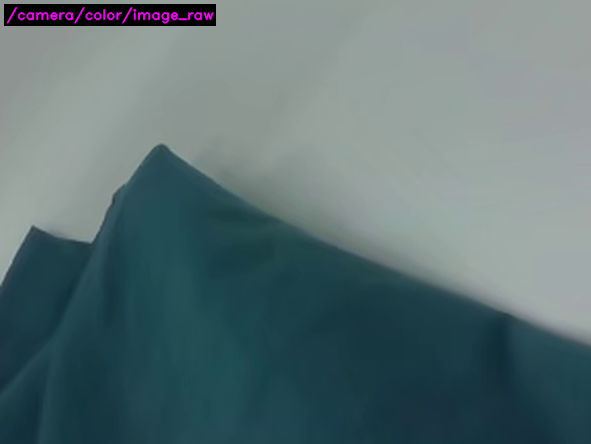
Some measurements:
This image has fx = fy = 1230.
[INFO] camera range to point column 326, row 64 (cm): 46
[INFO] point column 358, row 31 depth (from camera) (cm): 46
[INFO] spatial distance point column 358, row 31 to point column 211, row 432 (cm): 16
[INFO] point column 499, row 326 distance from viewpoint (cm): 34
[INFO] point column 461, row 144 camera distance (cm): 39
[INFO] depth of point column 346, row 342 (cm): 36
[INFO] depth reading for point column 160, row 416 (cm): 39
